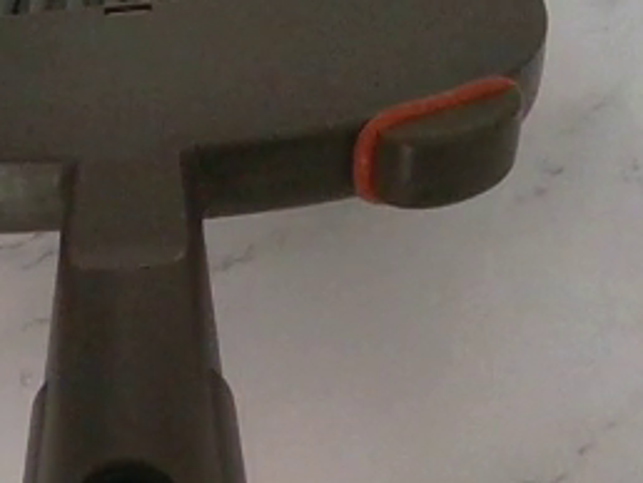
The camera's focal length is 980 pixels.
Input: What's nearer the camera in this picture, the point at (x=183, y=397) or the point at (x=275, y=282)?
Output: The point at (x=183, y=397).
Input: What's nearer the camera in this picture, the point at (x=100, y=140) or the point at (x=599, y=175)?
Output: The point at (x=100, y=140).
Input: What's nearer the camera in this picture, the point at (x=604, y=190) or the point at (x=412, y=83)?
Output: The point at (x=412, y=83).
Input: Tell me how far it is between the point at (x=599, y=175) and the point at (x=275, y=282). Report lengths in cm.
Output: Roughly 7 centimetres.
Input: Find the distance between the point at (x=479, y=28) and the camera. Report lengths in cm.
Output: Roughly 17 centimetres.
